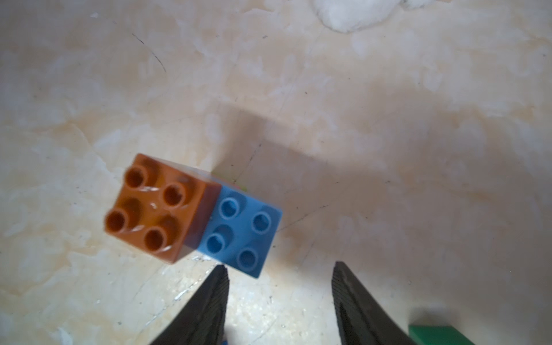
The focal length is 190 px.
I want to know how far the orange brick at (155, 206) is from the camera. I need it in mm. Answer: 75
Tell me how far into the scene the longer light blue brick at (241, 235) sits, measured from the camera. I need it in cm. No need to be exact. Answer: 9
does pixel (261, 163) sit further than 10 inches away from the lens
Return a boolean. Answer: false
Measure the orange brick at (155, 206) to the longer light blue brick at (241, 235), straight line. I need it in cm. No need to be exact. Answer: 4
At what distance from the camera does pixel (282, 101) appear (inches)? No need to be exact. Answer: 6
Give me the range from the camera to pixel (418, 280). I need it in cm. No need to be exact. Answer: 14
